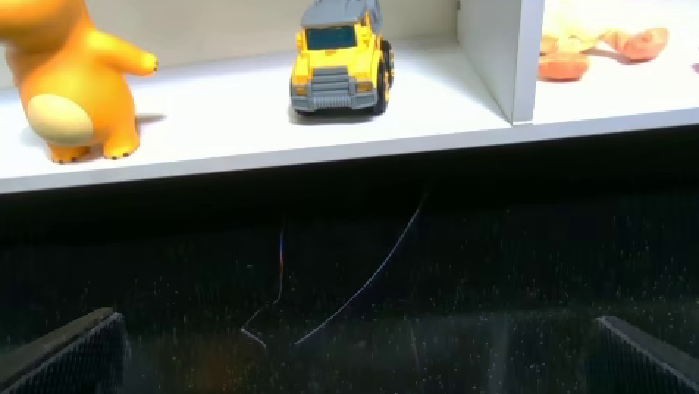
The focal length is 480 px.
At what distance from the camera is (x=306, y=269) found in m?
0.350

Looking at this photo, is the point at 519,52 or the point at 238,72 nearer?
the point at 519,52

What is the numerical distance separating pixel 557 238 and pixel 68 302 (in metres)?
0.365

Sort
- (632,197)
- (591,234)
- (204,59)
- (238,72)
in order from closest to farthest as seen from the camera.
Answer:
(591,234) → (632,197) → (238,72) → (204,59)

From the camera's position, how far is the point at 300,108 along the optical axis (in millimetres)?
315

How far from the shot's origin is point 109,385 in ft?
0.302

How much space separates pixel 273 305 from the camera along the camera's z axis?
0.324m

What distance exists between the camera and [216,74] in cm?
43.4

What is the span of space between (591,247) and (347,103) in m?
0.199

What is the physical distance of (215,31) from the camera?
1.488 ft

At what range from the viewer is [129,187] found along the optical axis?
48.1 centimetres

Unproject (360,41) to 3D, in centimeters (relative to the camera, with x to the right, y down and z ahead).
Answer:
(0.7, -9.9, 30.5)

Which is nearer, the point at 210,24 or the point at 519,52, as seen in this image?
the point at 519,52

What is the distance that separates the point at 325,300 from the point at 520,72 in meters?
0.188

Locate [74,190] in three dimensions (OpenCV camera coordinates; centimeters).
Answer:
(-29.0, -0.7, 48.5)

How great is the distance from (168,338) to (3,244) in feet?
0.764

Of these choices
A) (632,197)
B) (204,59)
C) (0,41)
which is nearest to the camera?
(0,41)

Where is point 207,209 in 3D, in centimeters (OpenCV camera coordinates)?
(-13.1, 1.1, 43.2)

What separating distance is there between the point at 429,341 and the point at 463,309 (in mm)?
34

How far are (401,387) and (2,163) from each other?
1.023 feet

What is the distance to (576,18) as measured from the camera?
0.331 m

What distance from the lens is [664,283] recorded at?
308 mm

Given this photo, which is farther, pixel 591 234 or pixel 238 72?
pixel 238 72
